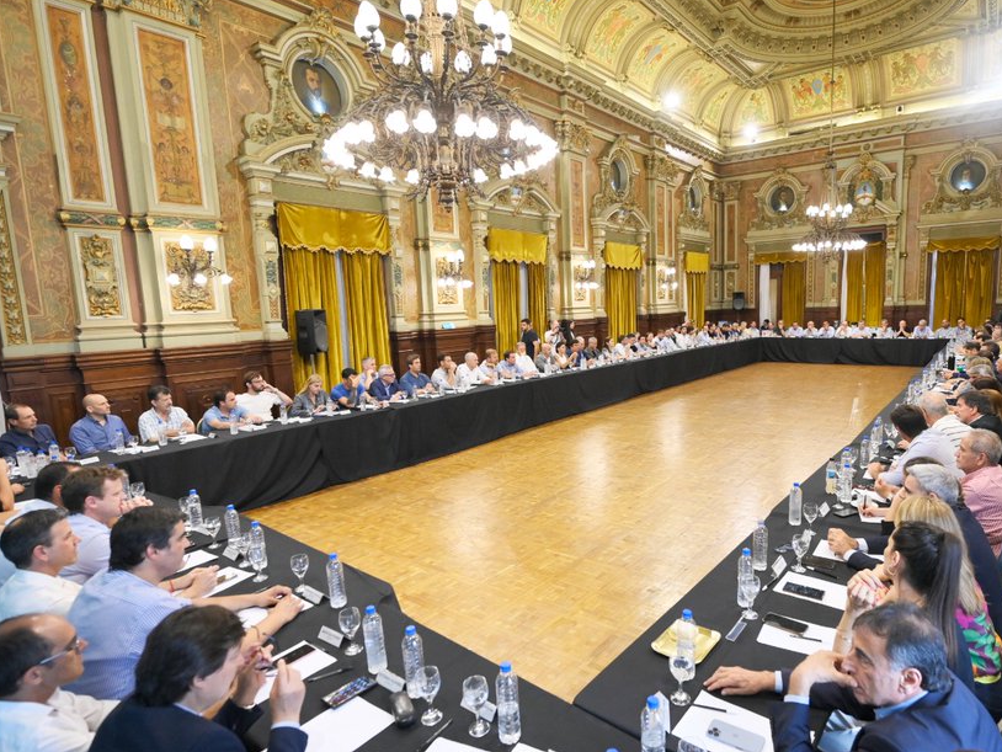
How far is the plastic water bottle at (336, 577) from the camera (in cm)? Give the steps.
Edges: (333, 552), (339, 609)
Real span ≈ 22.9 cm
Span in pixels = √((339 − 333)² + (609 − 552)²) = 57 px
Focal length ≈ 600 px
Distance = focal length × real span ÷ span in pixels = 600 × 22.9 ÷ 57 = 241.1 cm
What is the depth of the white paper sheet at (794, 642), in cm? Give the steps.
Edges: (758, 633), (833, 645)
Real span ≈ 26.4 cm
Span in pixels = √((833 − 758)² + (645 − 633)²) = 76 px
Distance = focal length × real span ÷ span in pixels = 600 × 26.4 ÷ 76 = 208.4 cm
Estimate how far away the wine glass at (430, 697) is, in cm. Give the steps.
Edges: (434, 665), (431, 726)
Real span ≈ 18.8 cm
Span in pixels = √((434 − 431)² + (726 − 665)²) = 61 px
Distance = focal length × real span ÷ span in pixels = 600 × 18.8 ÷ 61 = 184.9 cm
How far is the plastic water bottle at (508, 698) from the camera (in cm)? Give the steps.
Edges: (505, 662), (510, 746)
Real span ≈ 23.3 cm
Span in pixels = √((510 − 505)² + (746 − 662)²) = 84 px
Distance = focal length × real span ÷ span in pixels = 600 × 23.3 ÷ 84 = 166.4 cm
